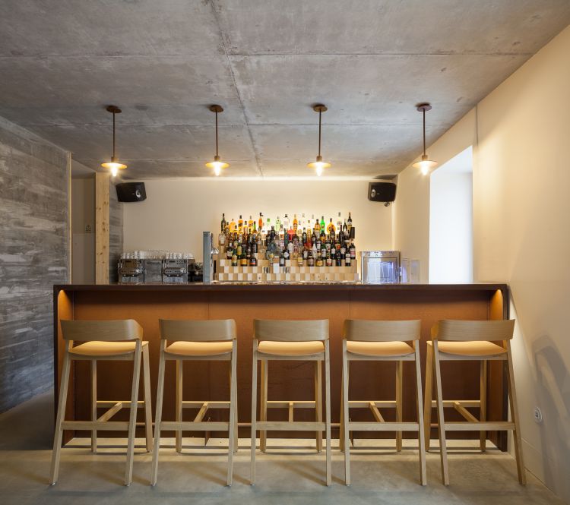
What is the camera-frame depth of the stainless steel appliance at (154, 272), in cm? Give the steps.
Opposite edges: (153, 258), (153, 283)
Actual size across the view ≈ 38.5 cm
Apparent size = 283 − 258 = 25 px
Focal length ≈ 400 px
Depth = focal length × actual size / apparent size = 400 × 38.5 / 25 = 616.0 cm
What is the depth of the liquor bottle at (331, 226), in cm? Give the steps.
Opposite edges: (331, 218), (330, 234)
Actual size across the view ≈ 23.8 cm
Apparent size = √((331 − 330)² + (234 − 218)²) = 16 px
Depth = focal length × actual size / apparent size = 400 × 23.8 / 16 = 595.0 cm
